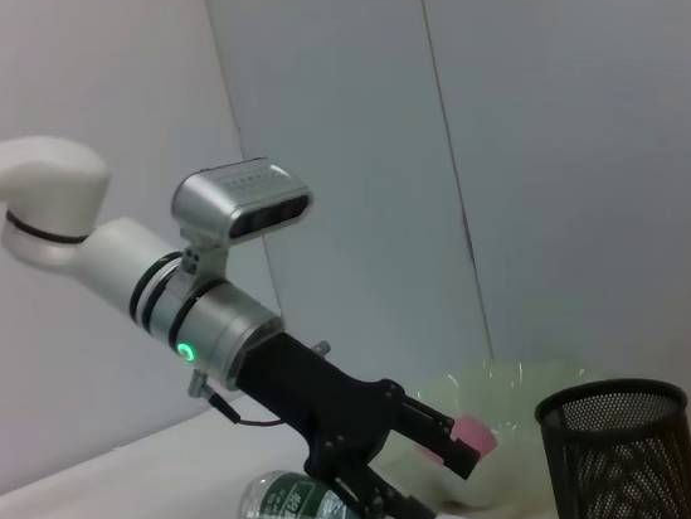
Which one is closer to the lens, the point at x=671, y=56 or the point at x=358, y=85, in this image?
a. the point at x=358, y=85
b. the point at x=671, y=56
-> b. the point at x=671, y=56
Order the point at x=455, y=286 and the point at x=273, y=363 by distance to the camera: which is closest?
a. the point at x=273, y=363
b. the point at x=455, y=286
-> a. the point at x=273, y=363
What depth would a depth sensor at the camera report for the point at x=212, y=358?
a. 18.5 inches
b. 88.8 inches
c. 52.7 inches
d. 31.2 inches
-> a. 18.5 inches
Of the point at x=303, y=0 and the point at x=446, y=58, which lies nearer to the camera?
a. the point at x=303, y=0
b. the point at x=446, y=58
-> b. the point at x=446, y=58
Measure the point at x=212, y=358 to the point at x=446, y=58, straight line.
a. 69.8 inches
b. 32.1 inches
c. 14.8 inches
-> c. 14.8 inches
